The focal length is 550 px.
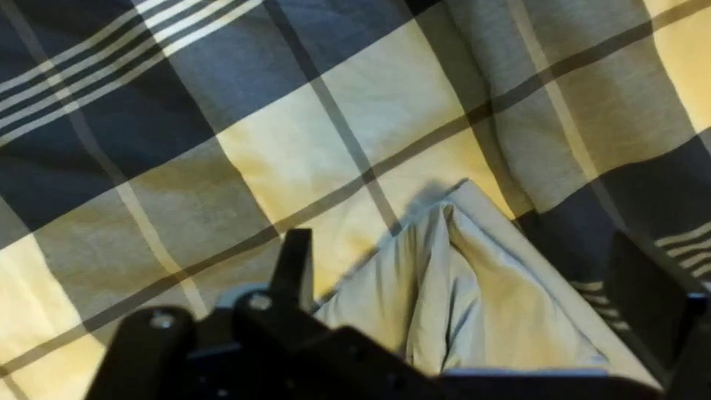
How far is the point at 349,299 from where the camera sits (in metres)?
0.38

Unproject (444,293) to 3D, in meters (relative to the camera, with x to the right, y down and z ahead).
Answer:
(0.056, 0.059, 0.344)

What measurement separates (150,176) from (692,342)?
357 millimetres

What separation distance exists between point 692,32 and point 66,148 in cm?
43.0

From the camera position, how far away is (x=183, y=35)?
369mm

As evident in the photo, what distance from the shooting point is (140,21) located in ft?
1.21

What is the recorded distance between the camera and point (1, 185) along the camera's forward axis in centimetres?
38.8

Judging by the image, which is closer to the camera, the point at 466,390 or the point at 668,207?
the point at 466,390

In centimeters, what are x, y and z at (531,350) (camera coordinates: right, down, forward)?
(11.7, 10.0, 36.6)

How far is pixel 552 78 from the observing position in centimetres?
36.4

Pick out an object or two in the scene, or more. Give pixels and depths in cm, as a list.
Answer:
- flat lighter grey towel [518,248]: 37.6 cm

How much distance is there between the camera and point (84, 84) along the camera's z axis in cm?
37.7

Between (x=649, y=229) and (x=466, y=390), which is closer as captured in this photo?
(x=466, y=390)

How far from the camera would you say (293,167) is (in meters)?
0.38

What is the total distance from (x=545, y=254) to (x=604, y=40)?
15.0 centimetres

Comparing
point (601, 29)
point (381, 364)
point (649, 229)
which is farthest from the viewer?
point (649, 229)

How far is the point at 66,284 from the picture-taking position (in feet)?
1.31

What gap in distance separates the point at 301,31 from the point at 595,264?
0.841ft
